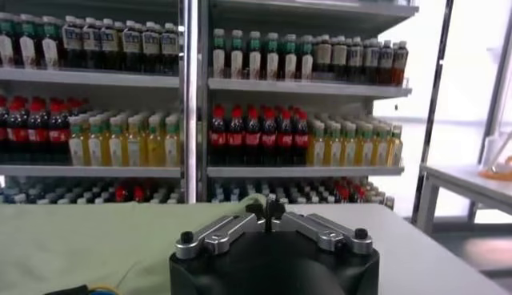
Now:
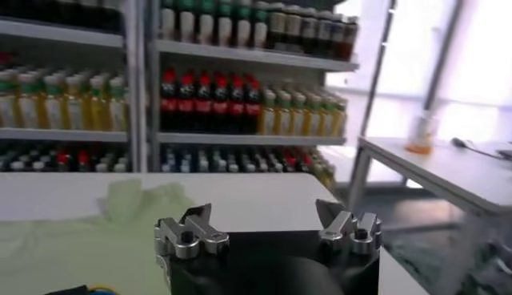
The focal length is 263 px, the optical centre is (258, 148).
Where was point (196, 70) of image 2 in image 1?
[243, 105]
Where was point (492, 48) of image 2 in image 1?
out of view
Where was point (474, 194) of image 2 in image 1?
out of view
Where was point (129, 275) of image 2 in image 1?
out of view
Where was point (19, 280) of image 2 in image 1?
out of view
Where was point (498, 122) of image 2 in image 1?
out of view
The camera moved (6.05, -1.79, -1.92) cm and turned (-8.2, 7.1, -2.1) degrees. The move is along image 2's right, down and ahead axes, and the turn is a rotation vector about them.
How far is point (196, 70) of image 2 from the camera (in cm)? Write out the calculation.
In image 1: (243, 105)
Lens distortion: small
Without the rotation = (243, 105) rotated by (8.2, -7.1, 2.1) degrees = (211, 63)
Disparity in x = 211 - 196 = 15 px
Pixels from centre = 211 - 258 = -47 px
Depth = (focal length * move right - pixels from centre * move ahead) / disparity = (263 * 6.05 - (-47) * (-1.92)) / 15 = (1591.15 - 90.24) / 15 = 1500.91 / 15 = 100.1 cm
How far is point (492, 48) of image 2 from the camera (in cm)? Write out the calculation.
In image 1: out of view, so can't triangulate
Depth: about 177.8 cm
